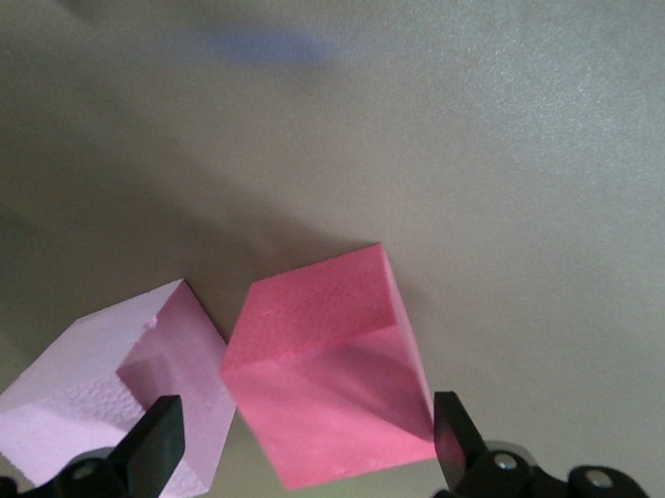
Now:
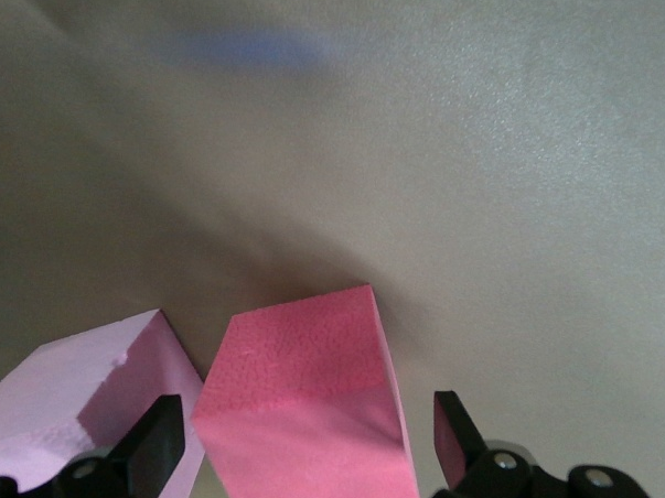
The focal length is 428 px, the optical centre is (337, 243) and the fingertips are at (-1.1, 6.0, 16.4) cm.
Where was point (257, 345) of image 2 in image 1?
[276, 305]
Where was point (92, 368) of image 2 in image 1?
[125, 332]
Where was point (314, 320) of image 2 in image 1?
[329, 279]
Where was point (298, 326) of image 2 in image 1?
[314, 286]
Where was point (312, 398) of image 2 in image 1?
[329, 344]
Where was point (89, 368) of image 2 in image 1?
[123, 332]
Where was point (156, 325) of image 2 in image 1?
[181, 293]
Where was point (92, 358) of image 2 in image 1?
[125, 324]
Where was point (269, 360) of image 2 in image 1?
[288, 317]
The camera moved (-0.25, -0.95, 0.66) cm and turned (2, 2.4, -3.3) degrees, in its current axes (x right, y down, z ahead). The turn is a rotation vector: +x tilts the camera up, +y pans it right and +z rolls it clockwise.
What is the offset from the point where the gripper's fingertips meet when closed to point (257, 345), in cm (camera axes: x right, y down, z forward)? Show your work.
Same point in image 1: (276, 305)
Lens distortion: small
Without the rotation = (276, 305) rotated by (-2, -2.4, 3.3) degrees = (253, 317)
Shift in y = 317 - 345 = -28 px
Pixels from centre = 317 - 243 = 74 px
Depth = (focal length * move down - pixels from centre * move ahead) / shift = (428 * (-0.95) - 74 * 0.66) / (-28) = (-406.6 - 48.84) / (-28) = -455.44 / (-28) = 16.3 cm
Right of the camera = (x - centre x) * depth / focal length = (257 - 337) * 16.3 / 428 = -3.0 cm
Down from the camera = (y - centre y) * depth / focal length = (345 - 243) * 16.3 / 428 = 3.9 cm
From the fingertips = (right, down, depth) - fingertips = (-3.0, 3.9, 16.3) - (-1.1, 6.0, 16.4) = (-1.9, -2.1, -0.1) cm
Is that point where the fingertips would close? no
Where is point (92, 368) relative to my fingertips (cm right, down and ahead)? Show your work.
Same point in image 1: (125, 332)
Lens distortion: small
Without the rotation = (125, 332) rotated by (-2, -2.4, 3.3) degrees = (95, 337)
Shift in y = 337 - 368 = -31 px
Pixels from centre = 337 - 243 = 94 px
Depth = (focal length * move down - pixels from centre * move ahead) / shift = (428 * (-0.95) - 94 * 0.66) / (-31) = (-406.6 - 62.04) / (-31) = -468.64 / (-31) = 15.1 cm
Right of the camera: about -8.8 cm
Down from the camera: about 4.5 cm
From the fingertips = (right, down, depth) - fingertips = (-8.8, 4.5, 15.1) - (-1.1, 6.0, 16.4) = (-7.7, -1.5, -1.3) cm
Is that point where the fingertips would close? no
